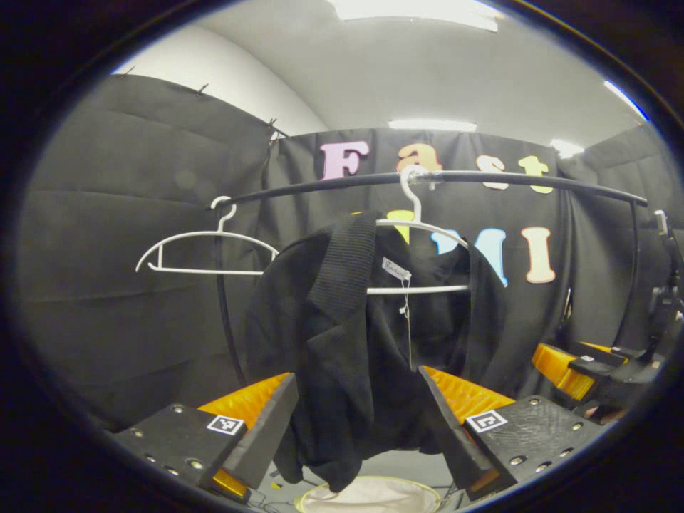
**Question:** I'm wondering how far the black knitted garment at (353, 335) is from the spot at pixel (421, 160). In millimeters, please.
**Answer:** ~1162 millimeters

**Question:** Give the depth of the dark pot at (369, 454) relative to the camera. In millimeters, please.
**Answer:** not in view

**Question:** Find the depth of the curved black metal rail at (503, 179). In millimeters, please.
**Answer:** ~249 millimeters

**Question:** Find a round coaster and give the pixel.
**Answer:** not visible

